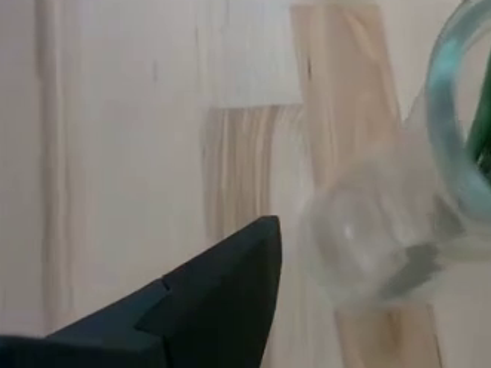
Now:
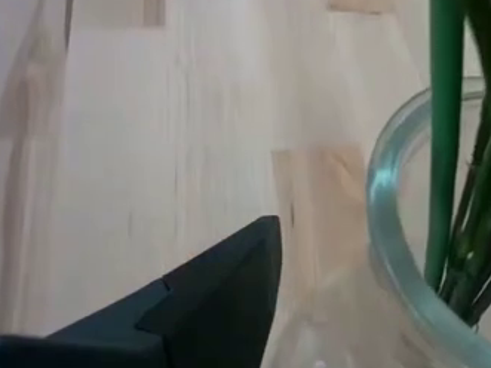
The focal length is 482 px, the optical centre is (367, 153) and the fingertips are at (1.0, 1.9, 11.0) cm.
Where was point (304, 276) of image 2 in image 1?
[322, 128]
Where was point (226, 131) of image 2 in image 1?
out of view
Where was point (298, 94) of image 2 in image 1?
out of view
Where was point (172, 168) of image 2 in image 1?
[193, 16]
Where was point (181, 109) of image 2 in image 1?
out of view
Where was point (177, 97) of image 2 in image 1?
out of view
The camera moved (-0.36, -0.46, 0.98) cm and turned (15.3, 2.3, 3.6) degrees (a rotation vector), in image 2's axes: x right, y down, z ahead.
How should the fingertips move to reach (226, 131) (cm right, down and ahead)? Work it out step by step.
Same point in image 1: out of view, so can't triangulate
Estimated depth ~ 25.0 cm
Right of the camera = (x - centre x) * depth / focal length = (226 - 367) * 25.0 / 482 = -7.3 cm
Down from the camera = (y - centre y) * depth / focal length = (131 - 153) * 25.0 / 482 = -1.1 cm
From the fingertips = (right, down, depth) - fingertips = (-7.3, -1.1, 25.0) - (1.0, 1.9, 11.0) = (-8.3, -3.0, 14.0) cm
Between the fingers? no
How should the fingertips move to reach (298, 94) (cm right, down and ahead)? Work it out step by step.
Same point in image 1: out of view, so can't triangulate
Estimated depth ~ 27.8 cm
Right of the camera = (x - centre x) * depth / focal length = (298 - 367) * 27.8 / 482 = -4.0 cm
Down from the camera = (y - centre y) * depth / focal length = (94 - 153) * 27.8 / 482 = -3.4 cm
From the fingertips = (right, down, depth) - fingertips = (-4.0, -3.4, 27.8) - (1.0, 1.9, 11.0) = (-5.0, -5.3, 16.8) cm
Between the fingers? no
